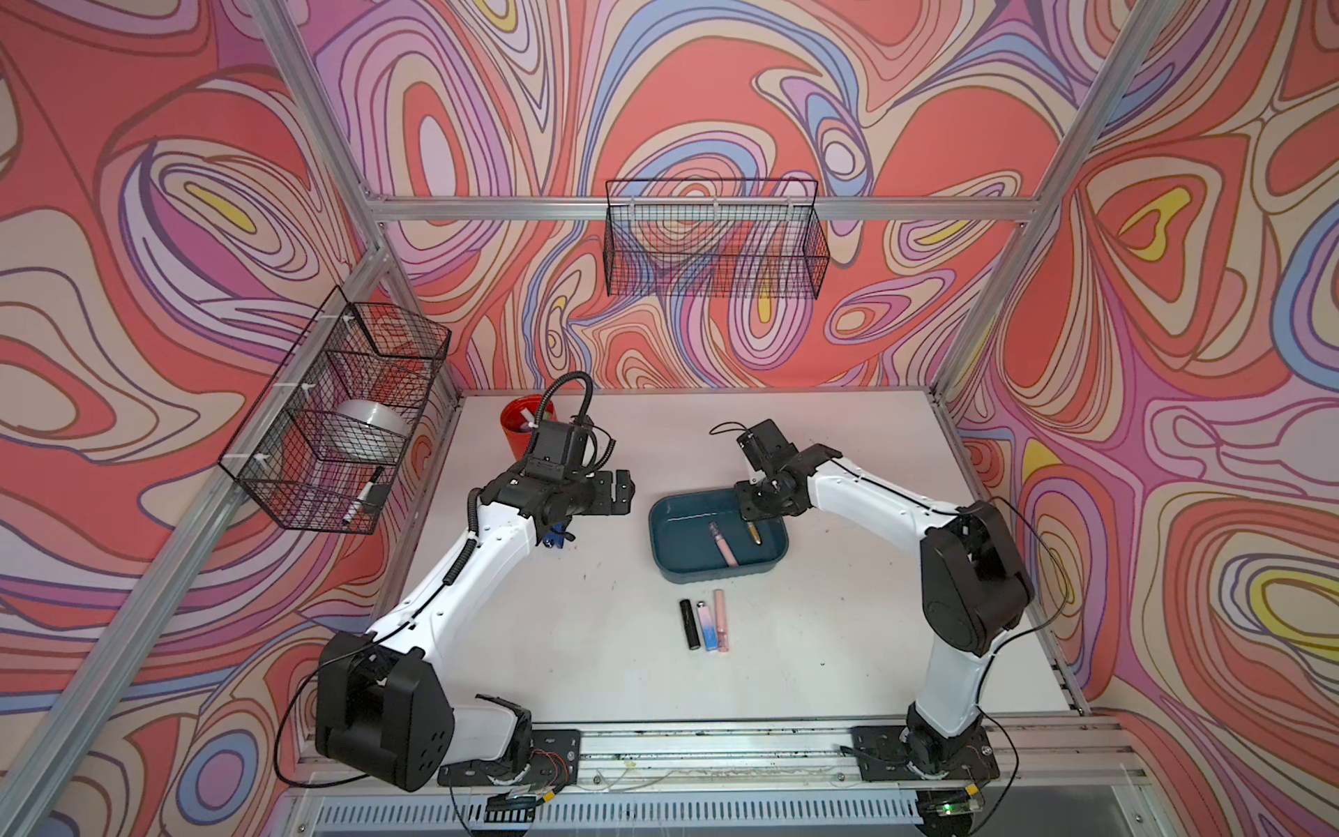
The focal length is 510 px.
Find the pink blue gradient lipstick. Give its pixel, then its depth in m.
(709, 630), 0.857 m
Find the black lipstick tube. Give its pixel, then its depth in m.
(691, 630), 0.858 m
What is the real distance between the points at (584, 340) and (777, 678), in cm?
78.6
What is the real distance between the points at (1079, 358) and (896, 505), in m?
0.543
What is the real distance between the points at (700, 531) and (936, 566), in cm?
53.0
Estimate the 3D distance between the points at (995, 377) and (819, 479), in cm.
67.2
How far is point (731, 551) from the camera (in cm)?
95.0
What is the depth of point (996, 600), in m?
0.502
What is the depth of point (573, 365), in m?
1.211
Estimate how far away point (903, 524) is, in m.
0.540
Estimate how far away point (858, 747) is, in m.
0.751
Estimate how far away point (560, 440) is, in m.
0.630
